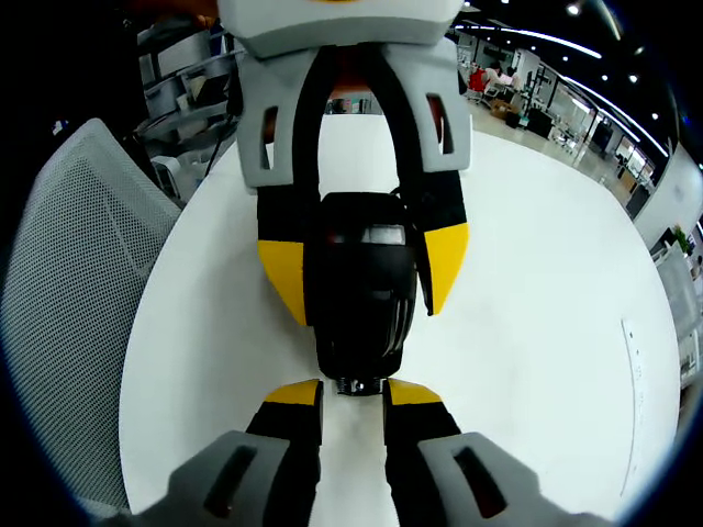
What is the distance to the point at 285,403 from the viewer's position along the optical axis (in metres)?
0.08

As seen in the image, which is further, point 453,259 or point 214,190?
point 214,190

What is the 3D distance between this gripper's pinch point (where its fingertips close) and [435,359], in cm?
5.2

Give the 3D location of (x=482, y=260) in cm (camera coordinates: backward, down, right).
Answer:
(-18.8, -1.0, 11.5)

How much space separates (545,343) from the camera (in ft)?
0.47

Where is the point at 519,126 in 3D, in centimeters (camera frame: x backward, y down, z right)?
(-260.3, -245.0, 275.9)

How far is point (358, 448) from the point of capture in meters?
0.11

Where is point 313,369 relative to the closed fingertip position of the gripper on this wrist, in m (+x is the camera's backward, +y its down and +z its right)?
(-0.010, 0.000, -0.030)

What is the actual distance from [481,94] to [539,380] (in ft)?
16.07

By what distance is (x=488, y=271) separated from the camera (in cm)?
18.2

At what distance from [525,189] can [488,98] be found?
453.2cm

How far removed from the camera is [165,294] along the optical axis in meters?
0.16

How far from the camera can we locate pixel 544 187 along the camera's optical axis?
28.9 centimetres

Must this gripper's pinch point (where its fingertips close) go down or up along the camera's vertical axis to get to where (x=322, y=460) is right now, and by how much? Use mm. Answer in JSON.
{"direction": "down", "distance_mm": 50}

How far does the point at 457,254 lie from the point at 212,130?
173.9 cm

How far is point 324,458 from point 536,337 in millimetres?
185

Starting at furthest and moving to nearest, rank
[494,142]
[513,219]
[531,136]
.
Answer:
[531,136] > [494,142] > [513,219]

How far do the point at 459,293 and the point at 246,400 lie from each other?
17.2 cm

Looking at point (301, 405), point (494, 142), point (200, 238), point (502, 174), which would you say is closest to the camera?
point (301, 405)

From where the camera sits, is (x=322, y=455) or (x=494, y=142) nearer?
(x=322, y=455)

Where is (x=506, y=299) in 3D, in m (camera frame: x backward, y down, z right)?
(-0.167, 0.023, 0.129)

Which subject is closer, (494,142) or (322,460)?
(322,460)

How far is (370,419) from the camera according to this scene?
119 mm

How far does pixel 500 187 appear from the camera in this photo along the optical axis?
262 mm

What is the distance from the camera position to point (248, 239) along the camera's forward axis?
192mm

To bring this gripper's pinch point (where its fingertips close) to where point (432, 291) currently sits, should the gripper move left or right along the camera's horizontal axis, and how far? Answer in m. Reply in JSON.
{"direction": "right", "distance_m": 0.032}

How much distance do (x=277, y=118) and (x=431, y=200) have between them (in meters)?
0.07
